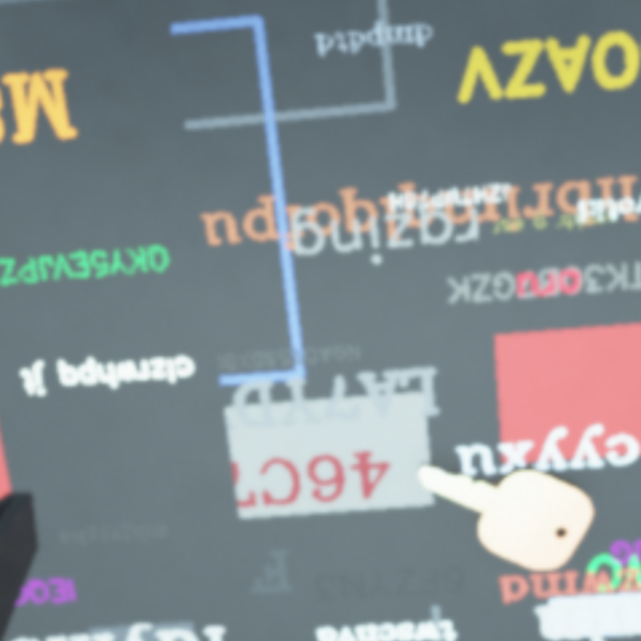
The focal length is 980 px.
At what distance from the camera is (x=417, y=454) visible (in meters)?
0.277

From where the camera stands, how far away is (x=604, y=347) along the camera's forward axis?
0.861 feet

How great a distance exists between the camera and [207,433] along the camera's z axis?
0.278 meters

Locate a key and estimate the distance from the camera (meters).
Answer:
(521, 510), 0.278 meters

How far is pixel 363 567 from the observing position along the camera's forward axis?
0.953 feet

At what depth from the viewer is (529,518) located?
27.9 centimetres

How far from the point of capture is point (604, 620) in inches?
11.53

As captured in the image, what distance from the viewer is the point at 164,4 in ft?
0.773

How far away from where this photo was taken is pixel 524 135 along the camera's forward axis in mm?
243
